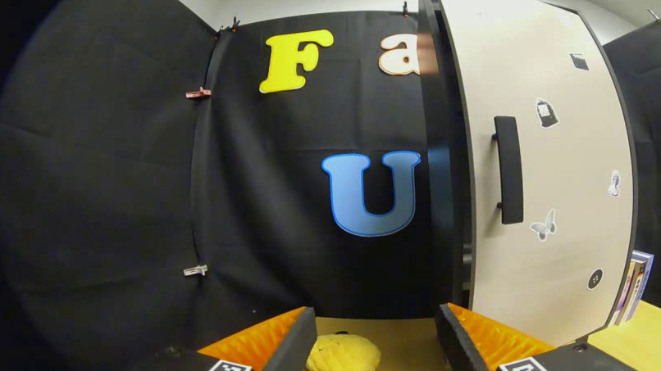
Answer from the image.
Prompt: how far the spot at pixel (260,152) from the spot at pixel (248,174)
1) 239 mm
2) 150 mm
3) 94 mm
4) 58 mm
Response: 3

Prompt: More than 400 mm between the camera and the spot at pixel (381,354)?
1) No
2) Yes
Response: 2

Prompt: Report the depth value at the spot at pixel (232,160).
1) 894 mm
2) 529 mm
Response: 1

